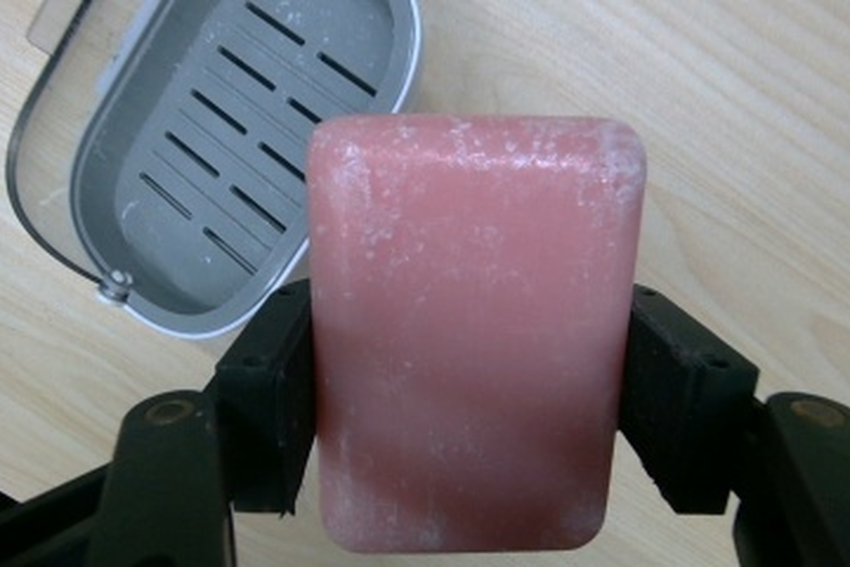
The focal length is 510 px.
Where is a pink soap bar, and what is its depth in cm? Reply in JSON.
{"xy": [475, 211], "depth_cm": 7.5}
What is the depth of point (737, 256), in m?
0.198
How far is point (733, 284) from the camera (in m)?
0.200
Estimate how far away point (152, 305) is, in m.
0.156
